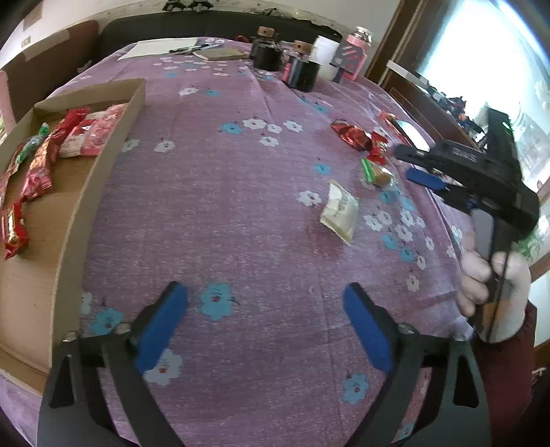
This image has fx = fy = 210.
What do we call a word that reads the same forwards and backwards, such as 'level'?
It is called a palindrome.
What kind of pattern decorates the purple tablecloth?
It has a pattern of blue and white flowers.
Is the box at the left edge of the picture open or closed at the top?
It is open at the top.
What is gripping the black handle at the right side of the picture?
A person's hand is gripping it.
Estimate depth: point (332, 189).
around 17.6 centimeters
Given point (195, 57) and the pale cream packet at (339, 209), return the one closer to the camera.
the pale cream packet at (339, 209)
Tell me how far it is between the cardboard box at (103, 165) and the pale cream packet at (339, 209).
around 18.5 centimeters
